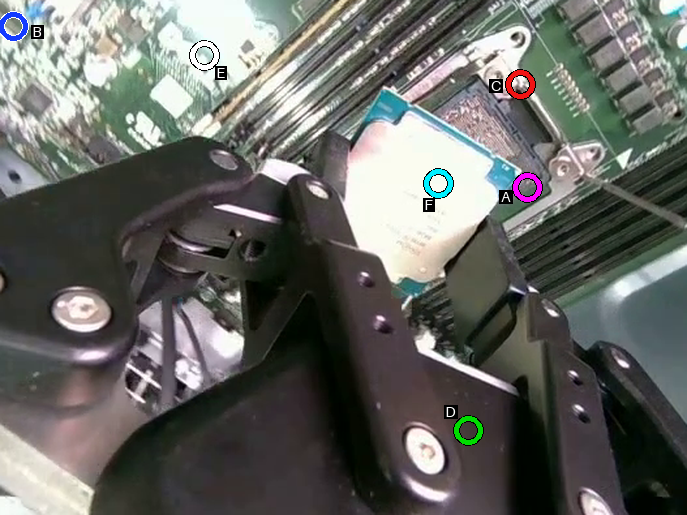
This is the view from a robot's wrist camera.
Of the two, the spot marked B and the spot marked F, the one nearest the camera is the spot marked F.
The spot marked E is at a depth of 195 mm.
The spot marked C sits 183 mm from the camera.
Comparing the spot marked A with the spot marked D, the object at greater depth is the spot marked A.
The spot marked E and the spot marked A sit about 137 mm from each other.
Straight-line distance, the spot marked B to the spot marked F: 173 mm.
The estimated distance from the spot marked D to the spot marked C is 144 mm.
